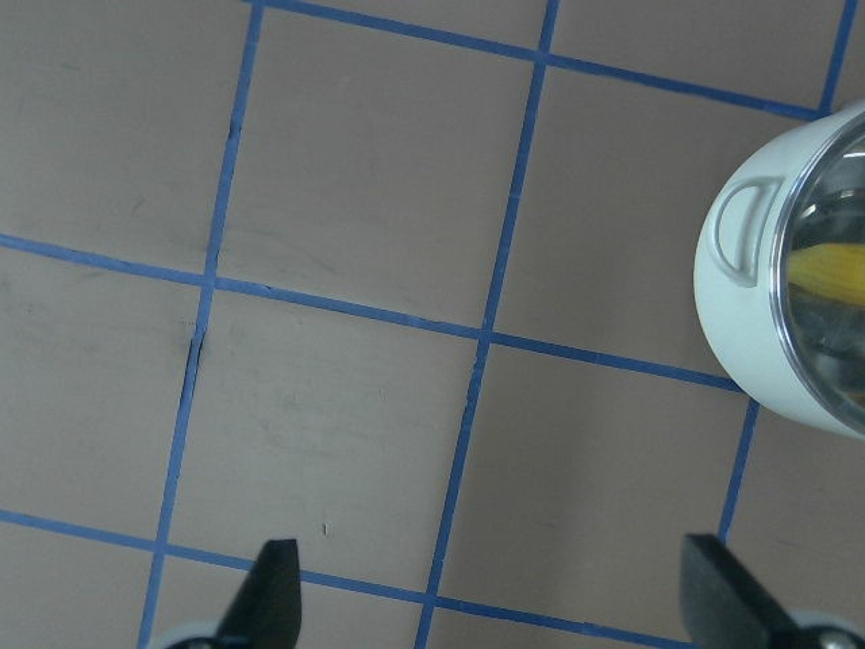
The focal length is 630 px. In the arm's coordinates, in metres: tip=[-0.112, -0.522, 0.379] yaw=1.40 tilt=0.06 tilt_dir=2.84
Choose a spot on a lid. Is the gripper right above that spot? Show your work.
Lid: at (818, 303)
Where the gripper would land: (447, 375)
Gap right in the image ≈ 0.280 m
Gap up in the image ≈ 0.058 m
Image right, in the arm's axes = (cos(yaw), sin(yaw)) = (cos(1.40), sin(1.40)) = (0.170, 0.985)
Image up, in the arm's axes = (-sin(yaw), cos(yaw)) = (-0.985, 0.170)
Move = gap right × image right + gap up × image up = 0.280 × (0.170, 0.985) + 0.058 × (-0.985, 0.170) = (-0.010, 0.286) m
Target = tip + move = (-0.112, -0.522) + (-0.010, 0.286) = (-0.122, -0.236) m
Distance to move = √((-0.010)² + 0.286²) = 0.286 m
Lined up (within 0.02 m)? 0.286 ≥ 0.02, so no
